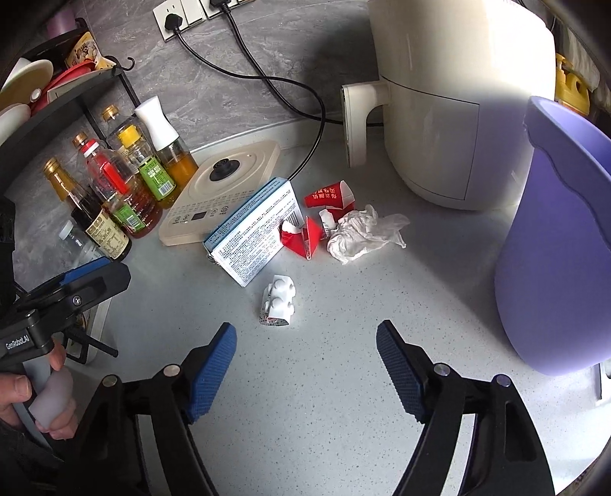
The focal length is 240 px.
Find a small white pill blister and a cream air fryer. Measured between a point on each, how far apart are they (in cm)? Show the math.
Small white pill blister: pixel (278, 301), depth: about 19.3 cm
Cream air fryer: pixel (458, 103), depth: about 12.9 cm
Difference across the image: about 22.3 cm
Depth difference = 19.3 - 12.9 = 6.4 cm
Total distance = sqrt(difference across the image^2 + depth difference^2) = sqrt(22.3^2 + 6.4^2) = 23.2 cm
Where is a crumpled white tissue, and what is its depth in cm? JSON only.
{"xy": [361, 232], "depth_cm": 22.9}
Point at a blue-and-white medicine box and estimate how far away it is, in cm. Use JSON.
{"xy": [254, 232], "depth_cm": 21.9}
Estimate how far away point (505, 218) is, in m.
0.204
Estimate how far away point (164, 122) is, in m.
0.309
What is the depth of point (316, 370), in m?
0.176
